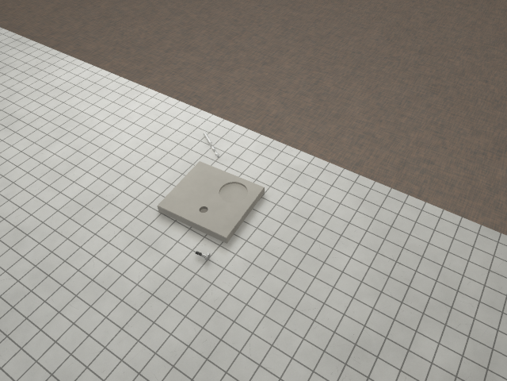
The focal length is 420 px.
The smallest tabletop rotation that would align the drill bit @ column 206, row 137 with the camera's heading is 25°.
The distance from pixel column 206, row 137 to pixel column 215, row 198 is 143 millimeters.
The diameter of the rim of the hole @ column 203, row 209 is 12 millimeters.
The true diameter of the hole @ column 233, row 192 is 40 millimeters.
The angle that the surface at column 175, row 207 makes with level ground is 0°.
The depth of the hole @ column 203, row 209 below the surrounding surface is 5 millimeters.
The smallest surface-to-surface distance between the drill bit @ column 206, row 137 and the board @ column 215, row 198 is 29 millimeters.
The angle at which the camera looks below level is 47°.
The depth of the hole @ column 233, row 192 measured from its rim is 3 millimeters.
